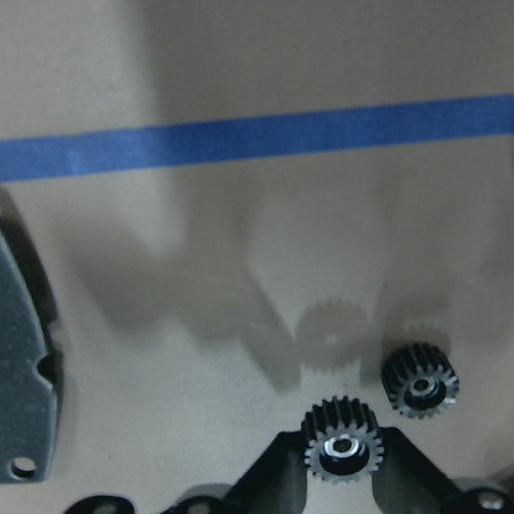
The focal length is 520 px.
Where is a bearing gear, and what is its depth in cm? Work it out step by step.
Pixel: (344, 450)
Endpoints: (338, 398), (347, 482)
Apparent size = sqrt((347 - 338)^2 + (482 - 398)^2) = 84 px
True size ≈ 2.2 cm
Distance from the camera = focal length * true size / apparent size = 520 * 2.2 / 84 = 13.6 cm
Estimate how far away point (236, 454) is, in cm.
17.6
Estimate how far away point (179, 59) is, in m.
0.114
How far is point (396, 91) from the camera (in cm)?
12.3
